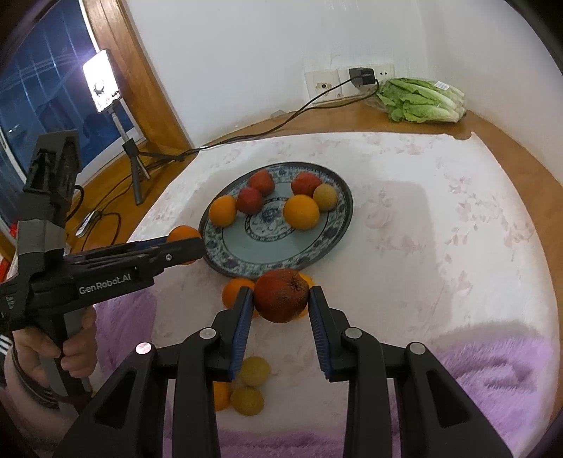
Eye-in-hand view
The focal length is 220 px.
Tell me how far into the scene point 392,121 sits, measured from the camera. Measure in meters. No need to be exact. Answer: 0.35
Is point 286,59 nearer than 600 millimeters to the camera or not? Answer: yep
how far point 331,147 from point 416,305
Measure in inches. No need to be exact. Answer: 11
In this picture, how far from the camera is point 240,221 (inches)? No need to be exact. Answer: 10
